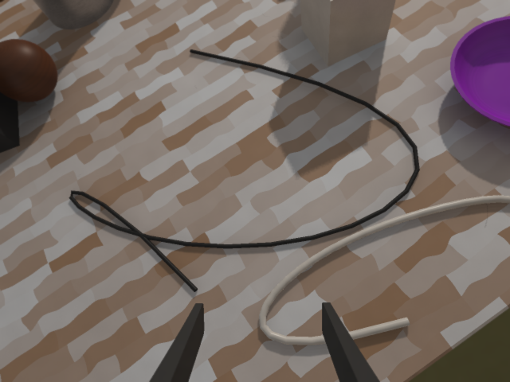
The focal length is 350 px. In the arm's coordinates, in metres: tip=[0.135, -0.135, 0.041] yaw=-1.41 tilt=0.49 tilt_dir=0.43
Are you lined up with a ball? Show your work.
Ball: at (26, 71)
Where the gripper would land: (286, 323)
Gap right in the image ≈ -0.219 m
Gap up in the image ≈ 0.212 m
Image right, in the arm's axes = (cos(yaw), sin(yaw)) = (cos(-1.41), sin(-1.41)) = (0.160, -0.987)
Image up, in the arm's axes = (-sin(yaw), cos(yaw)) = (0.987, 0.160)
Move = gap right × image right + gap up × image up = -0.219 × (0.160, -0.987) + 0.212 × (0.987, 0.160) = (0.174, 0.250) m
Goal = tip + move = (0.135, -0.135) + (0.174, 0.250) = (0.309, 0.115) m
Length of the move = √(0.174² + 0.250²) = 0.305 m
Lined up (within 0.02 m)? 0.305 ≥ 0.02, so no
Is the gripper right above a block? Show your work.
Block: at (345, 25)
Where the gripper would land: (286, 323)
Gap right in the image ≈ 0.059 m
Gap up in the image ≈ 0.219 m
Image right, in the arm's axes = (cos(yaw), sin(yaw)) = (cos(-1.41), sin(-1.41)) = (0.160, -0.987)
Image up, in the arm's axes = (-sin(yaw), cos(yaw)) = (0.987, 0.160)
Move = gap right × image right + gap up × image up = 0.059 × (0.160, -0.987) + 0.219 × (0.987, 0.160) = (0.226, -0.023) m
Goal = tip + move = (0.135, -0.135) + (0.226, -0.023) = (0.361, -0.158) m
Length of the move = √(0.226² + (-0.023)²) = 0.227 m
Lined up (within 0.02 m)? 0.227 ≥ 0.02, so no
